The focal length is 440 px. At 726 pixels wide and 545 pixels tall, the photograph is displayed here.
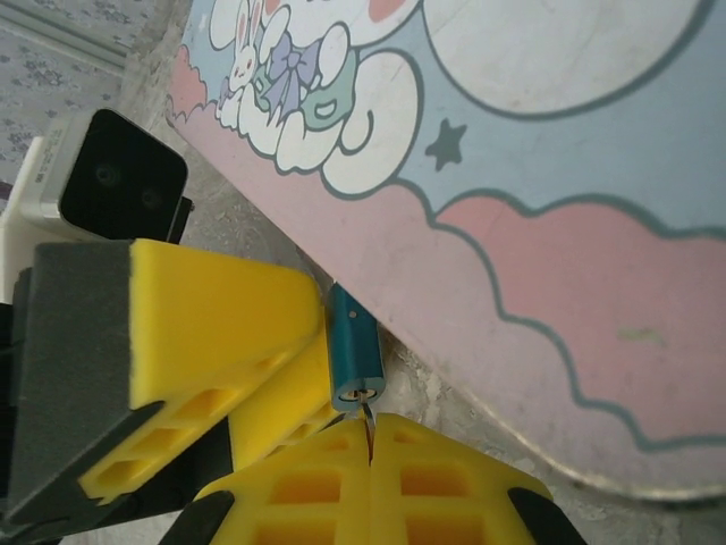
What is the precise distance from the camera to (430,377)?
0.464 feet

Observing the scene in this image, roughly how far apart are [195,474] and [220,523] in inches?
3.80

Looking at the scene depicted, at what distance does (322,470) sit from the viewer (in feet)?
0.23

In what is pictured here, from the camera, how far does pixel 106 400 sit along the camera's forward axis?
80 mm

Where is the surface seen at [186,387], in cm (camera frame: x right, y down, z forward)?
(-3.3, 2.1, 8.1)

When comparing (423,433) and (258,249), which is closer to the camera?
(423,433)

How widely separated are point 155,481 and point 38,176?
104 mm

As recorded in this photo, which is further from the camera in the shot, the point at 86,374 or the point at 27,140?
the point at 27,140

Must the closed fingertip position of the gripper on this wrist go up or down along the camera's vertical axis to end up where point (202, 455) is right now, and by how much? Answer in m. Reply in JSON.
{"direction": "down", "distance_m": 0.023}

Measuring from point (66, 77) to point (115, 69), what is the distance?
0.07 metres

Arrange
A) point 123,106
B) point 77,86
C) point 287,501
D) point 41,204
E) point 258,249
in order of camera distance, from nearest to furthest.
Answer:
point 287,501 → point 41,204 → point 258,249 → point 123,106 → point 77,86

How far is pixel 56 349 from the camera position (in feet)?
0.29

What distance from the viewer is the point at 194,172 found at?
34.7cm

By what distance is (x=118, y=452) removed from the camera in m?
0.08

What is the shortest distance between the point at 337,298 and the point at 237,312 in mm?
33

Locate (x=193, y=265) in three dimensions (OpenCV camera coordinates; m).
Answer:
(-0.035, -0.002, 0.091)

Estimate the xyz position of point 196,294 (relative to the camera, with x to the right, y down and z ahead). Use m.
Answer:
(-0.034, 0.004, 0.089)

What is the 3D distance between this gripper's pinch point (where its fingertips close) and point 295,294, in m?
0.04

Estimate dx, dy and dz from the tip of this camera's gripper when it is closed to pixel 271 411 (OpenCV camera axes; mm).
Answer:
(-29, 6, 39)

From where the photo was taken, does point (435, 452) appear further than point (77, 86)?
No

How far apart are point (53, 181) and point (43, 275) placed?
0.06m

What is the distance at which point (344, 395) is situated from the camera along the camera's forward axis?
11.4 cm

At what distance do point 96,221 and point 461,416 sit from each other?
0.13 meters

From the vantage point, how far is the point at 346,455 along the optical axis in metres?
0.07

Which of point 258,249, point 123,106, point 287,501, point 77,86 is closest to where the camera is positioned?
point 287,501

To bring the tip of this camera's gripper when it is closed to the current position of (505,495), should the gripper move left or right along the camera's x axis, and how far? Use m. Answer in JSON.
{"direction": "right", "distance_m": 0.019}

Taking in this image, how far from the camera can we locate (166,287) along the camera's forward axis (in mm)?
86
